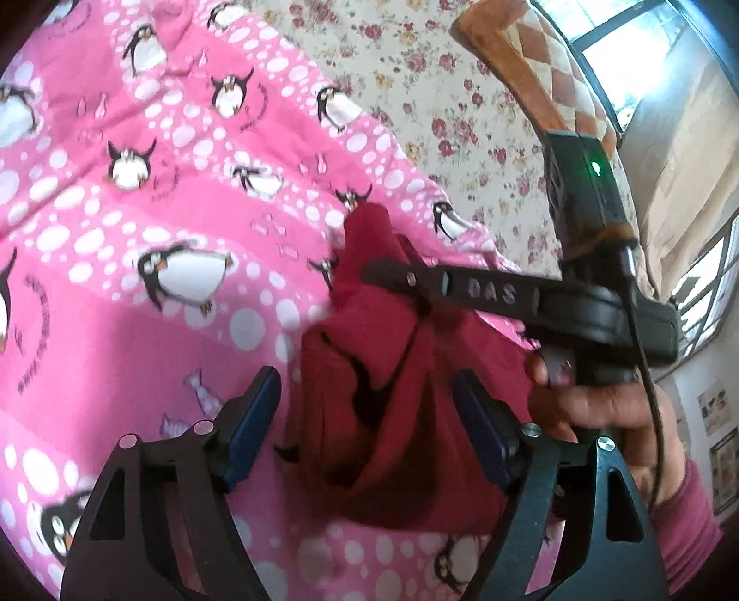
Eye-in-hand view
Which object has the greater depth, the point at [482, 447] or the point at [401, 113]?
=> point at [401, 113]
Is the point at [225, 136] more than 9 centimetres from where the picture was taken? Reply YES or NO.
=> YES
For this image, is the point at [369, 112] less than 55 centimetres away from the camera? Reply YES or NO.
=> YES
